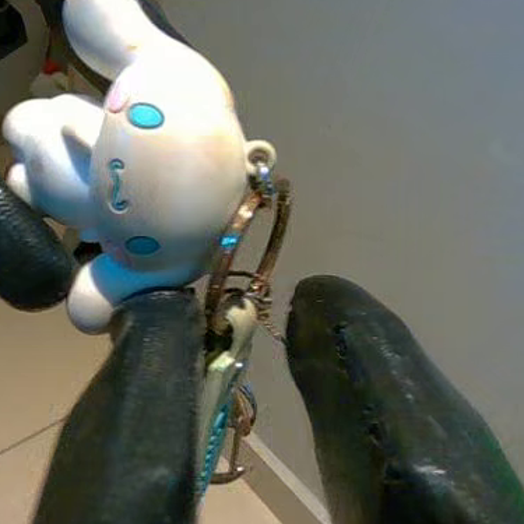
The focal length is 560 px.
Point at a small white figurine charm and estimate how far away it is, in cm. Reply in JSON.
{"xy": [144, 171], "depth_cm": 8.9}
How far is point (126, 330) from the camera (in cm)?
8.2
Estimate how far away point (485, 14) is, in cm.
43.7
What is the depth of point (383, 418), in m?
0.064
